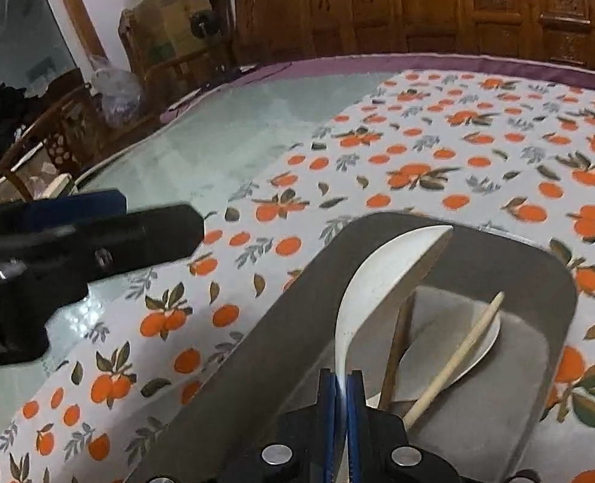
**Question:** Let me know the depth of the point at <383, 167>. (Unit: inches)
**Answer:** I'd say 13.4 inches.

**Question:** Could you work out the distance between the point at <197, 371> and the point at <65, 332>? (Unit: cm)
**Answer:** roughly 19.9 centimetres

